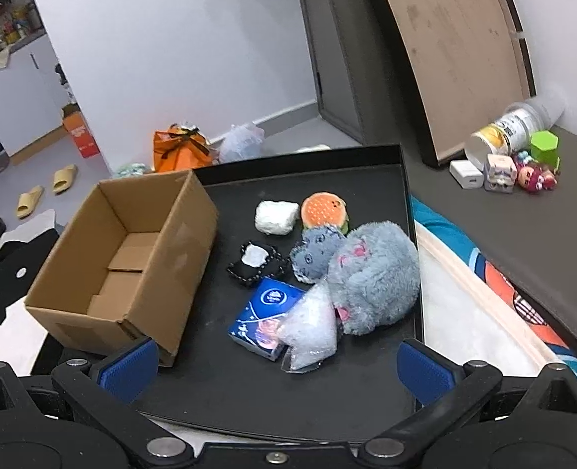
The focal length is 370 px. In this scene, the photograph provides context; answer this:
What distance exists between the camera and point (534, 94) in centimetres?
60.3

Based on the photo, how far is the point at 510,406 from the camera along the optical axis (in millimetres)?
75

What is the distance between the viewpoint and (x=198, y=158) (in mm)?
1192

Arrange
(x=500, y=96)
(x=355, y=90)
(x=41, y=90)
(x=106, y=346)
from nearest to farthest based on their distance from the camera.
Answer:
(x=106, y=346)
(x=355, y=90)
(x=500, y=96)
(x=41, y=90)

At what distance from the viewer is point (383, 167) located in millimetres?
468

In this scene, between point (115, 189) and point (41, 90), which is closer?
point (115, 189)

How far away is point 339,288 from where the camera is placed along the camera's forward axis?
12.21 inches

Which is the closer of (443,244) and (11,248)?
(443,244)

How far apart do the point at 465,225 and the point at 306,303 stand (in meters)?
0.253

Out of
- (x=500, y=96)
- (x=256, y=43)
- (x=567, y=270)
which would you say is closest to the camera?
(x=567, y=270)

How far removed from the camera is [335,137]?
1.468 metres

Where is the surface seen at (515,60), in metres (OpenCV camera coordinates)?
(0.463, -0.358, 0.594)

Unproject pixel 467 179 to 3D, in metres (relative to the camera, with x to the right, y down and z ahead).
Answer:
(0.257, -0.080, 0.488)

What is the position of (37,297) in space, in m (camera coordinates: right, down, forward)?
(-0.275, 0.066, 0.337)

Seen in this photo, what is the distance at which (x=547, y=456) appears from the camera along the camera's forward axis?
1.73 inches

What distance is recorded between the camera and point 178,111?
1311 mm

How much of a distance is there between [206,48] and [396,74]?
0.939 meters

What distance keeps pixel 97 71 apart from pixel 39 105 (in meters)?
1.304

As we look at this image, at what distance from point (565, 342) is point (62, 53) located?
1.435 meters

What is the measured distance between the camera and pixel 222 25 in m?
1.188

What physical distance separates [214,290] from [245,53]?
3.825 ft

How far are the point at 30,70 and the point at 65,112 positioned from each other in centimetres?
60.8

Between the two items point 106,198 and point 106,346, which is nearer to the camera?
point 106,346
